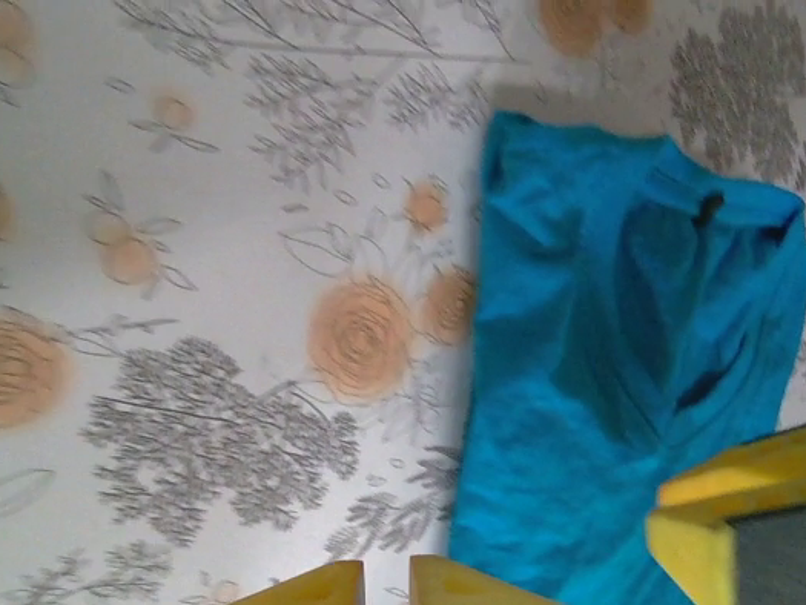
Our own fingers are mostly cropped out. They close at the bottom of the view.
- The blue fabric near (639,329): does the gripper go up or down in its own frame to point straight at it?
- down
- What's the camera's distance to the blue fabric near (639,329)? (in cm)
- about 25.3 centimetres
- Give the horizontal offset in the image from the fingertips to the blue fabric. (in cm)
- right 10.9 centimetres
